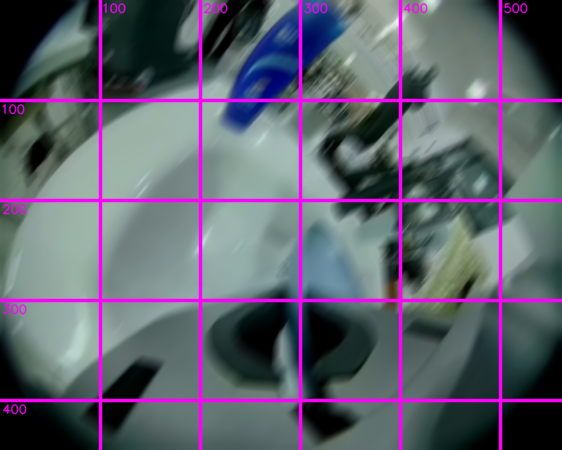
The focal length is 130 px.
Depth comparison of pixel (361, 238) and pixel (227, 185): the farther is pixel (361, 238).
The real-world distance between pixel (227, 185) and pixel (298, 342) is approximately 18.5 centimetres.
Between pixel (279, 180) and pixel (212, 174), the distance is 10.0 centimetres.
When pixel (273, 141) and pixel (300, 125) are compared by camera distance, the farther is pixel (300, 125).
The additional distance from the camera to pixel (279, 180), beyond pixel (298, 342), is 12.8 centimetres.
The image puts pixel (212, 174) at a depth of 14.5 centimetres.
